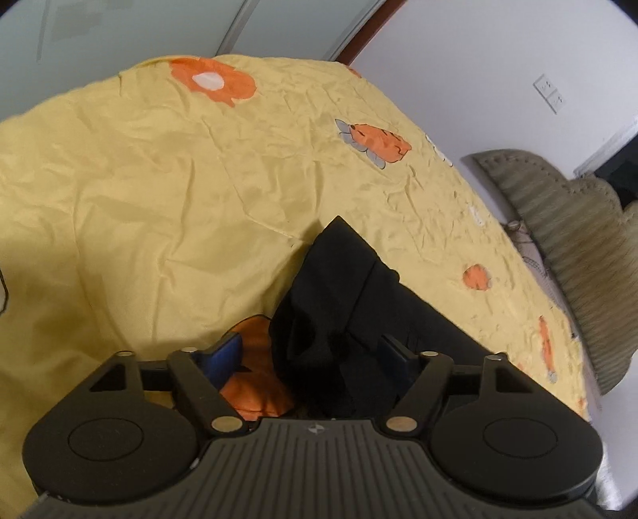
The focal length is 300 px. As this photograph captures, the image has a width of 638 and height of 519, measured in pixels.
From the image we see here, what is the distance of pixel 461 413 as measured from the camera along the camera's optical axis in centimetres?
6.3

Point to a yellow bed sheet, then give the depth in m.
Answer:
[160,200], 0.167 m

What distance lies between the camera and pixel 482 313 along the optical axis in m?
0.362

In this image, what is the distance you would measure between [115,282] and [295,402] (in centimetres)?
12.0

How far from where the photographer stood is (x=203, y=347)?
0.482 ft

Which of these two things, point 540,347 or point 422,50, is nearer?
point 540,347

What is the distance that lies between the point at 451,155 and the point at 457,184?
0.790 metres

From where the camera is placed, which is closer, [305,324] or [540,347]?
[305,324]

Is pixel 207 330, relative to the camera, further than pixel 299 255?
No

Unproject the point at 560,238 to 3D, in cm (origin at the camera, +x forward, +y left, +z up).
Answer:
(111.3, -123.0, 16.0)

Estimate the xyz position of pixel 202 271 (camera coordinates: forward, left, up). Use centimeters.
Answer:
(16.6, 6.6, -0.1)

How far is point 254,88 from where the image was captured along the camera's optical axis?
284 millimetres

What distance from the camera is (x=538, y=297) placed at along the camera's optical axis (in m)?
0.647

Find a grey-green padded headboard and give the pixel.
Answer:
[578, 248]

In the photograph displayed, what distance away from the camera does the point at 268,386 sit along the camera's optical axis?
0.157m

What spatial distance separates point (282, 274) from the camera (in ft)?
0.659

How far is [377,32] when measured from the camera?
3.414ft

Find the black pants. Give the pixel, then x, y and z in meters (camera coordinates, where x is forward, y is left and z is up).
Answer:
[351,304], at (0.198, -0.024, -0.023)

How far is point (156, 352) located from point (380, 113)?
57.0cm

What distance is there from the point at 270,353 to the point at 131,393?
0.349ft
